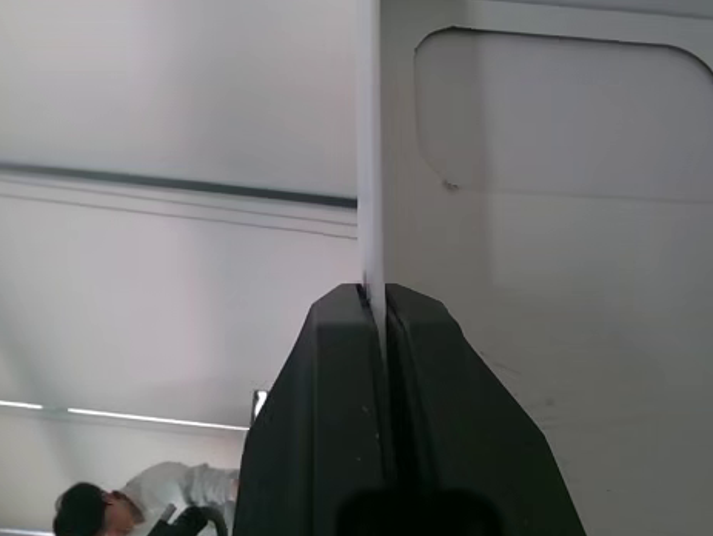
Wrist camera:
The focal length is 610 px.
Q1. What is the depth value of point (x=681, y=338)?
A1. ~0.131 m

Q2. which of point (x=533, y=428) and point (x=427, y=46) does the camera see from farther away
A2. point (x=427, y=46)

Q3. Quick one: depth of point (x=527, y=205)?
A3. ~0.139 m

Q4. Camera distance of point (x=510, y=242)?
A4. ~0.133 m

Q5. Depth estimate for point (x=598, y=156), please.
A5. ~0.149 m

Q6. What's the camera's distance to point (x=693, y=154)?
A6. ~0.155 m

